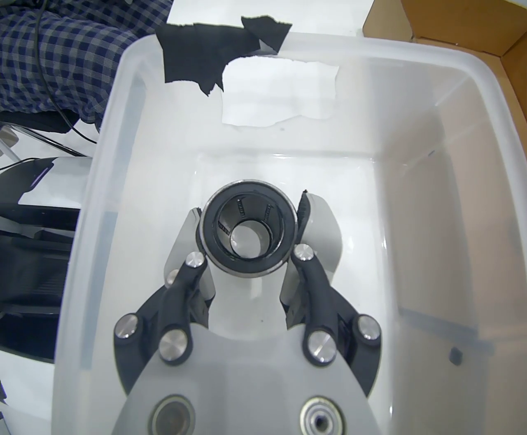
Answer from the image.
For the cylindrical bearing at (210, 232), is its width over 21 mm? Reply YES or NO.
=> YES
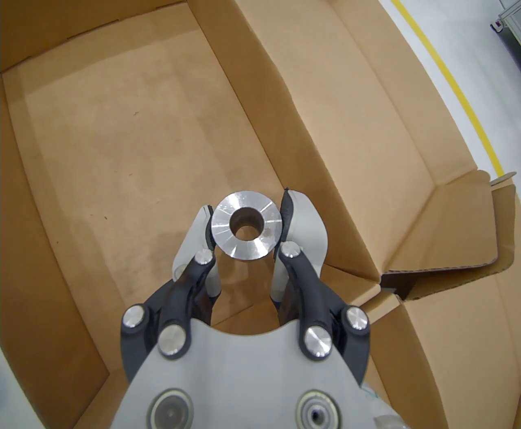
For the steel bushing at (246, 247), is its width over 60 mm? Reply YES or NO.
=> NO
